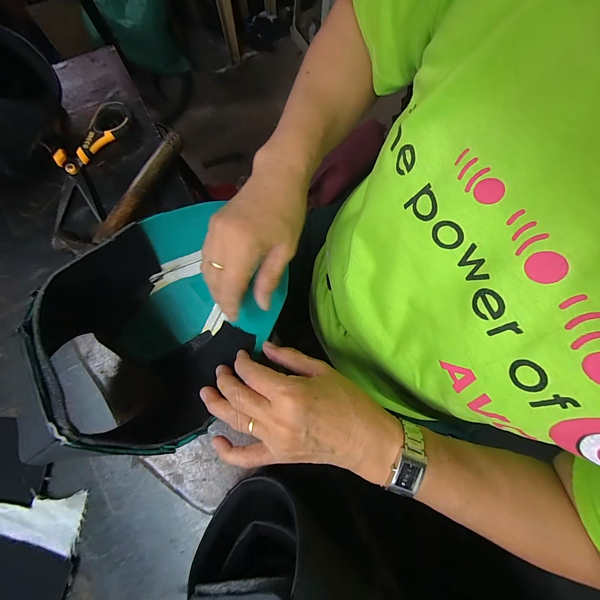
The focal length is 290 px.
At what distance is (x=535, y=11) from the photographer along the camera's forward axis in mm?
124

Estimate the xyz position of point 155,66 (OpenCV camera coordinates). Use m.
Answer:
(-0.594, -0.963, 1.188)

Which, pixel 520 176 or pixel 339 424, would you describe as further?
pixel 339 424

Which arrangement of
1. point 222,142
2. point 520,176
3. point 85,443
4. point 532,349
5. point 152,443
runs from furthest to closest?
1. point 222,142
2. point 152,443
3. point 85,443
4. point 532,349
5. point 520,176

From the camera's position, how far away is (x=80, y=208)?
35.2 cm

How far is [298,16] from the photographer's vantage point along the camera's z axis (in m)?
1.320

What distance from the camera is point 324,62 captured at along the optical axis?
27.1cm

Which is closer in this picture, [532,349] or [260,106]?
[532,349]

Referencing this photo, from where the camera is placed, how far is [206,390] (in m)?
0.257

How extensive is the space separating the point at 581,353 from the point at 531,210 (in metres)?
0.079

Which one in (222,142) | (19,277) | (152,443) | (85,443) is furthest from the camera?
(222,142)

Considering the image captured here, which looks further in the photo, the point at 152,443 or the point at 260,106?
the point at 260,106

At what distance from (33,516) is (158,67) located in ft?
5.026

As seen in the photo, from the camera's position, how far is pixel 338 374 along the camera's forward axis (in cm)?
24.7

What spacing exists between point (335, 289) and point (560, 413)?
0.666 ft

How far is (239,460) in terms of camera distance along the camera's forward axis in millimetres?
229

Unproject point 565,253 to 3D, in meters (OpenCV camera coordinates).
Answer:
(0.135, -0.024, 0.146)

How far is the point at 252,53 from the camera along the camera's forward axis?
1.349m

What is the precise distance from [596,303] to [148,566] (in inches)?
15.84

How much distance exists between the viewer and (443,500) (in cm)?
22.7

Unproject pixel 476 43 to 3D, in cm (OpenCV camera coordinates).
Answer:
(9.1, -13.2, 14.8)

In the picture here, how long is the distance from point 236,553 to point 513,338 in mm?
255

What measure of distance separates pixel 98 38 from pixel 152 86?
20.7 centimetres
